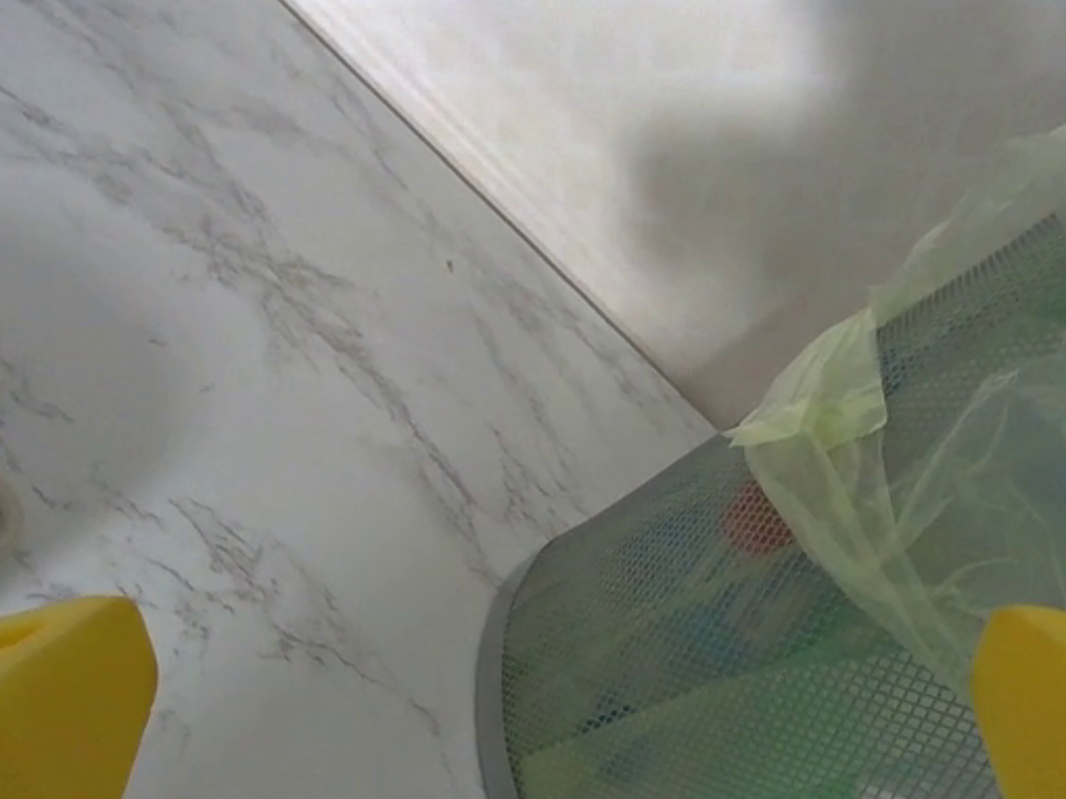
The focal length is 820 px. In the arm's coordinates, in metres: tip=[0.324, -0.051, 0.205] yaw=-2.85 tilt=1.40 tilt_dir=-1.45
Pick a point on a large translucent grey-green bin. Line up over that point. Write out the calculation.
Large translucent grey-green bin: pixel (703, 722)
Going straight down, the gripper lands: below the image
Offset right in the image ~ 0.152 m
Offset up in the image ~ 0.067 m
Image right, in the arm's axes = (cos(yaw), sin(yaw)) = (cos(-2.85), sin(-2.85)) = (-0.958, -0.287)
Image up, in the arm's axes = (-sin(yaw), cos(yaw)) = (0.287, -0.958)
Move = offset right * image right + offset up * image up = 0.152 * (-0.958, -0.287) + 0.067 * (0.287, -0.958) = (-0.126, -0.108) m
Target = tip + move = (0.324, -0.051) + (-0.126, -0.108) = (0.198, -0.159) m
Distance to move = sqrt((-0.126)**2 + (-0.108)**2) = 0.166 m
Already lined up (within 0.02 m)? 0.166 >= 0.02, so no
